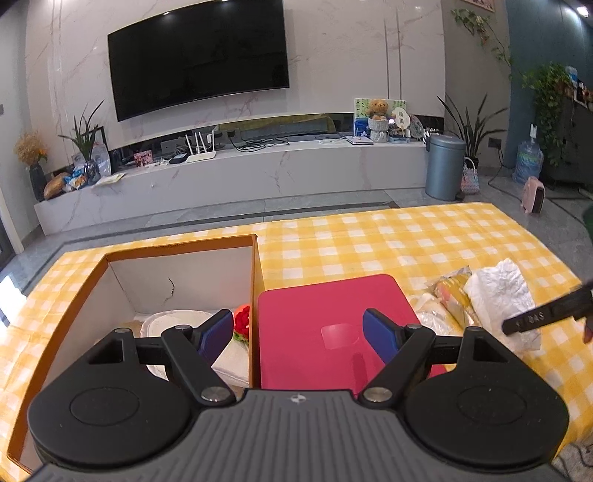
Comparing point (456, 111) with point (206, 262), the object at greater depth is point (456, 111).
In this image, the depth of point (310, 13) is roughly 1.25 metres.
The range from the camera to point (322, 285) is 0.22 metres.
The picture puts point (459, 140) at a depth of 1.38 metres.
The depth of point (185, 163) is 1.51 metres.
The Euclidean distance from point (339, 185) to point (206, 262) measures 1.44 metres.
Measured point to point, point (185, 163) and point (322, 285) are 1.56 metres apart.
